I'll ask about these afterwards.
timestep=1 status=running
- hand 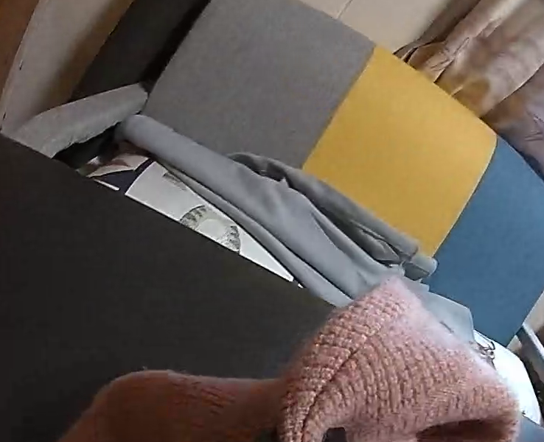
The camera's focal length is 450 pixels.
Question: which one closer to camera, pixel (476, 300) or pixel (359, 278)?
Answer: pixel (359, 278)

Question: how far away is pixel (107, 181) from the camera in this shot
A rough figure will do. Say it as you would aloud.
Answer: seventy-one centimetres

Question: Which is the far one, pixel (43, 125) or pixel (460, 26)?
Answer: pixel (460, 26)

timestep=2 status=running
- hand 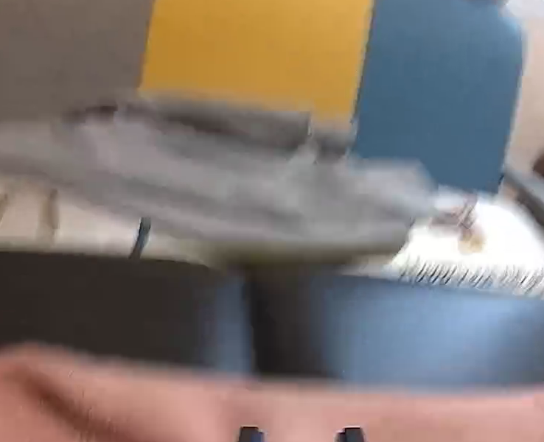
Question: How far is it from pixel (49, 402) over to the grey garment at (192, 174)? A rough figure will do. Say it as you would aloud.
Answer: forty-seven centimetres

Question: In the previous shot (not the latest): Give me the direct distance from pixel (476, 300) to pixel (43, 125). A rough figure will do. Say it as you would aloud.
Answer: one hundred five centimetres

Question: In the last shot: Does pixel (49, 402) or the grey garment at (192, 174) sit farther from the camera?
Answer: the grey garment at (192, 174)

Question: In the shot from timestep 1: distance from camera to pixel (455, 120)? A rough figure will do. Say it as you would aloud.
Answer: one hundred three centimetres

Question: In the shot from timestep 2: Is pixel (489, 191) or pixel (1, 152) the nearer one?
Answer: pixel (1, 152)

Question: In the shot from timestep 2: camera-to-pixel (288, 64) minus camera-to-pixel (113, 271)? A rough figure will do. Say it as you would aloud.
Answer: fifty centimetres

